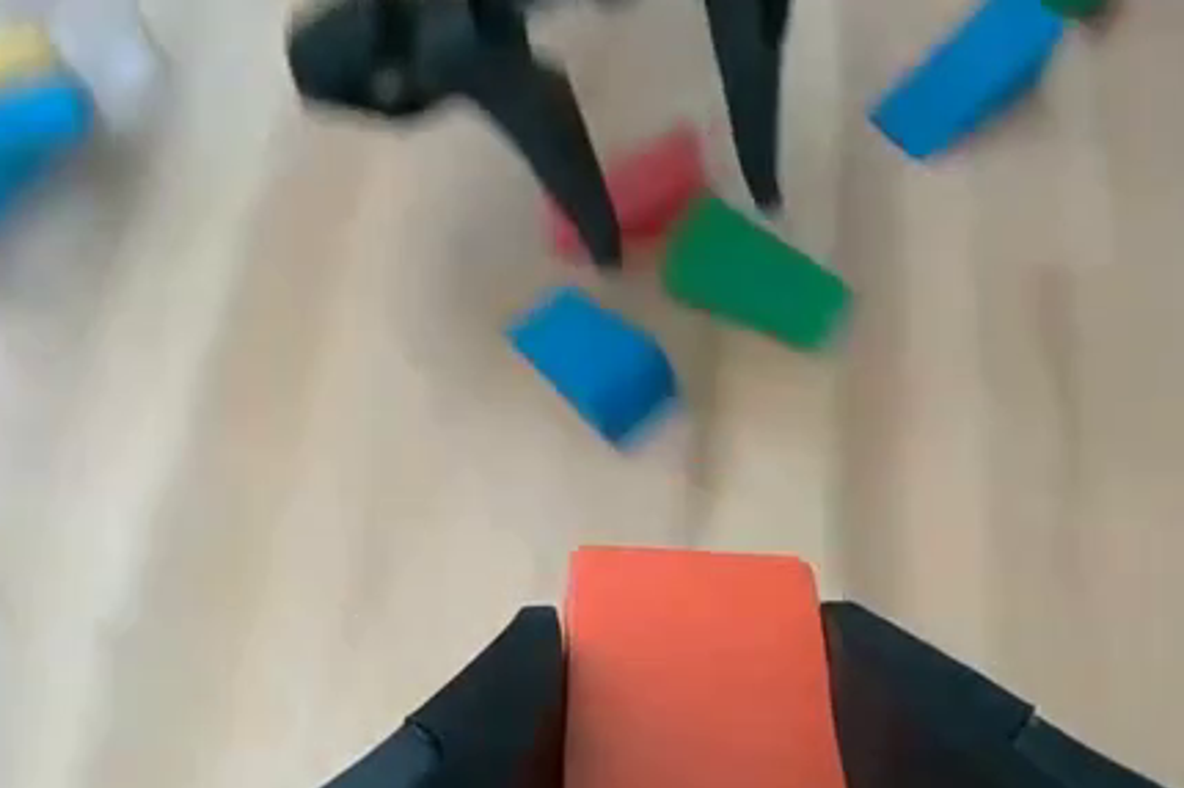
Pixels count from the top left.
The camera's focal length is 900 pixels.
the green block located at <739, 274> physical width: 3.3 cm
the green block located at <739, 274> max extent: 6.3 cm
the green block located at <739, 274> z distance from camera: 30.8 cm
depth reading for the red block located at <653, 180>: 32.0 cm
